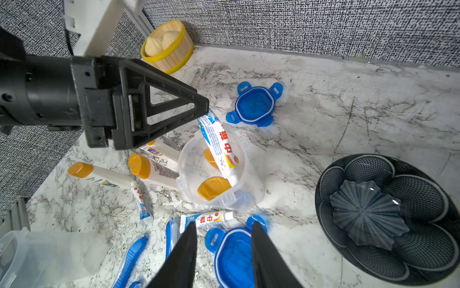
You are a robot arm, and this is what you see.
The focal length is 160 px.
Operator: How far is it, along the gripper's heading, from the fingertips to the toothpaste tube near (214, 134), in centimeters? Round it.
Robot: 10 cm
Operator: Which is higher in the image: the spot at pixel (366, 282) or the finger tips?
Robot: The finger tips
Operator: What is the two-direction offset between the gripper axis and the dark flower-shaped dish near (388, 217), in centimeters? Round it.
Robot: 19 cm to the right / 7 cm down
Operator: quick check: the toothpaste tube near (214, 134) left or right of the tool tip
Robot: Left
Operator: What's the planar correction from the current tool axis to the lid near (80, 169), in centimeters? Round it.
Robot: 26 cm to the left / 9 cm down
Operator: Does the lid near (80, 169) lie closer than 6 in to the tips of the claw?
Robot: No
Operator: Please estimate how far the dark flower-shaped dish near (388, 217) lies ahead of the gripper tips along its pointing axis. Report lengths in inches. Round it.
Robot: 3 in
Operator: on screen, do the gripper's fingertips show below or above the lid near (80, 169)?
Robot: Below
